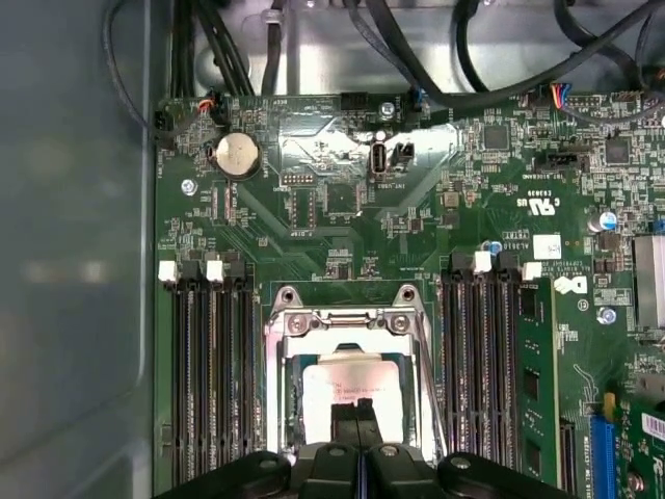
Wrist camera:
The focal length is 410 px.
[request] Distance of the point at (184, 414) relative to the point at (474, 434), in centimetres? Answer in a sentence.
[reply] The direct distance between the point at (474, 434) and the point at (184, 414) works out to 13.2 centimeters.
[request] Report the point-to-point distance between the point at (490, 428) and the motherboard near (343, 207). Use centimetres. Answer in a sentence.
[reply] distance from the point at (490, 428) to the motherboard near (343, 207) is roughly 12.1 centimeters
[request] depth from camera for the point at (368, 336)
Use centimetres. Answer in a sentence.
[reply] The picture puts the point at (368, 336) at a depth of 18.5 centimeters.
